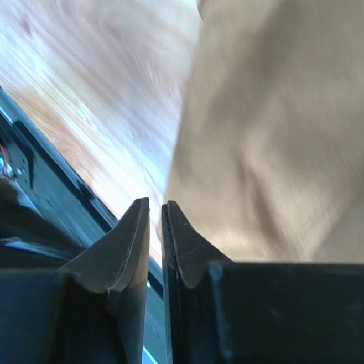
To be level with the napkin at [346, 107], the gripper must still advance 21 millimetres.
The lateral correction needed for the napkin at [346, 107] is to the right.
